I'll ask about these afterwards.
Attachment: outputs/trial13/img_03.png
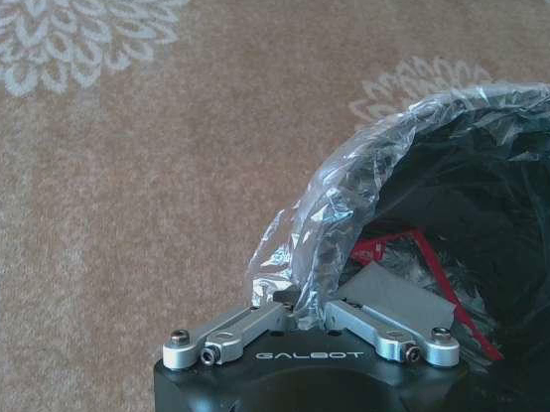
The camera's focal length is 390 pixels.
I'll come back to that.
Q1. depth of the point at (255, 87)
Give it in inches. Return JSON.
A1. {"estimate_in": 24.4}

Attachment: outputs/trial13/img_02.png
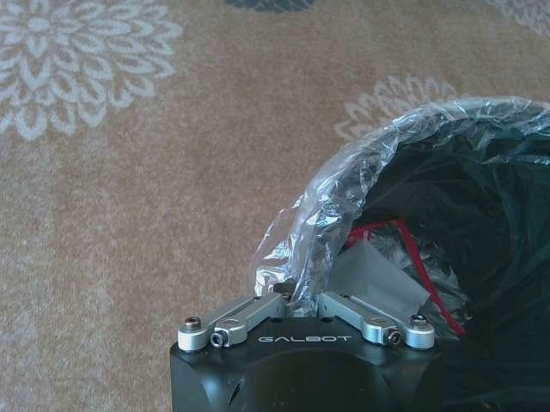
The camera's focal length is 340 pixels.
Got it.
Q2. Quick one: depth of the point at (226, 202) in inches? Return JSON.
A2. {"estimate_in": 20.5}

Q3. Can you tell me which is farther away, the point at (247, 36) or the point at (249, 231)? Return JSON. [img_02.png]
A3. {"estimate": "point at (247, 36)"}

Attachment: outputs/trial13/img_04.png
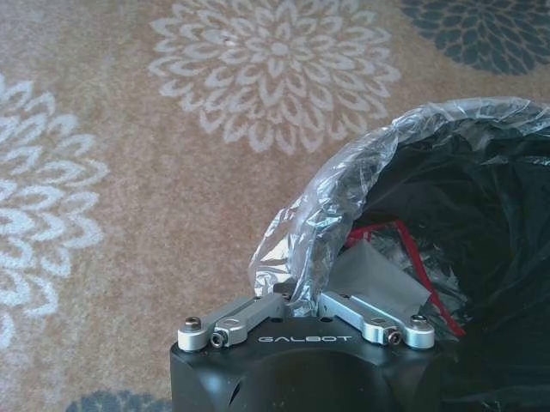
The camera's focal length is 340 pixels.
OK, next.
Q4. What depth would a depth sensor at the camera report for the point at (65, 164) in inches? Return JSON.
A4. {"estimate_in": 19.3}

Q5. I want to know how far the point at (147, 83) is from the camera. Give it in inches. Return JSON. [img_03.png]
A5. {"estimate_in": 22.9}

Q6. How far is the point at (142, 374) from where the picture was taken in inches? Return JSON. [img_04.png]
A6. {"estimate_in": 16.1}

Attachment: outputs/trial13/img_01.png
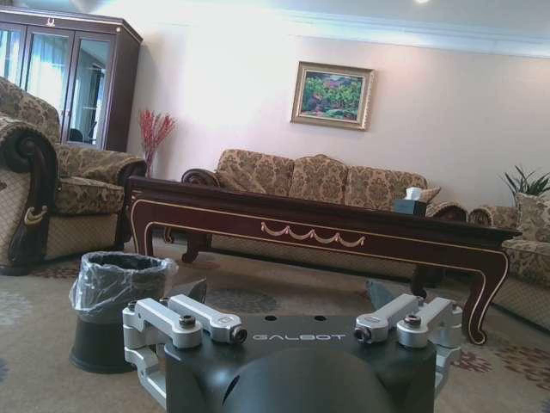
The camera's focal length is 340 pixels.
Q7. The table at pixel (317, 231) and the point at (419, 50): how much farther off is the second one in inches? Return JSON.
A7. {"estimate_in": 79.1}

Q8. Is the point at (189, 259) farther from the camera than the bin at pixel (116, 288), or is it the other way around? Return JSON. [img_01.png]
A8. {"estimate": "point at (189, 259)"}

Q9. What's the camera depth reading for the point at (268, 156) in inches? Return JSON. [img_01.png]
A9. {"estimate_in": 133.5}

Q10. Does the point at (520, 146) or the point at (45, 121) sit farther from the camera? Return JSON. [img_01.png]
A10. {"estimate": "point at (520, 146)"}

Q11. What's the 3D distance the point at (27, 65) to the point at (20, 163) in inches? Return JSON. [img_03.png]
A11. {"estimate_in": 6.5}

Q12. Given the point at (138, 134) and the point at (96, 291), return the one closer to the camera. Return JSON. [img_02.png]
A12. {"estimate": "point at (96, 291)"}

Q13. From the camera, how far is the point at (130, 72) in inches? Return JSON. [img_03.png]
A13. {"estimate_in": 22.9}

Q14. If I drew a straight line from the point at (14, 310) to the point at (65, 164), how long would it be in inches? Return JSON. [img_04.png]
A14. {"estimate_in": 8.0}

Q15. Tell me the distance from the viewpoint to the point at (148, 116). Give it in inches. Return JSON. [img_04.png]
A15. {"estimate_in": 21.1}

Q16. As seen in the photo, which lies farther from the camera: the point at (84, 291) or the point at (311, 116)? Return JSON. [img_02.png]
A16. {"estimate": "point at (311, 116)"}

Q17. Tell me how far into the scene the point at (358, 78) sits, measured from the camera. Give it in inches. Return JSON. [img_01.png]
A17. {"estimate_in": 139.2}

